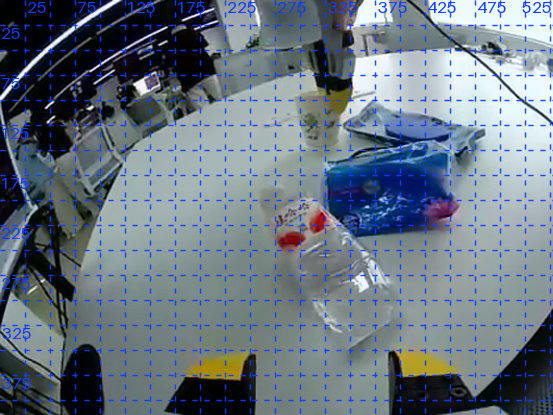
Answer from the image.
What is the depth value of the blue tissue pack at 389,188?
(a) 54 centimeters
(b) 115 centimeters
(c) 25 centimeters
c
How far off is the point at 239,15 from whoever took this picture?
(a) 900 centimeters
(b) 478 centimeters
b
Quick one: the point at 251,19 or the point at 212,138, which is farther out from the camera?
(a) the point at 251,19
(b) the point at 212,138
a
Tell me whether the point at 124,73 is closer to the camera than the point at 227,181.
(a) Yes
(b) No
b
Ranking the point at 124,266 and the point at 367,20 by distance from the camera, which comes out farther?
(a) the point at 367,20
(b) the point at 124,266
a
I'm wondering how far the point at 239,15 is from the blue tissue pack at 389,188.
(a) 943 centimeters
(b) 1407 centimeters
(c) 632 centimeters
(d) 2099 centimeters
c
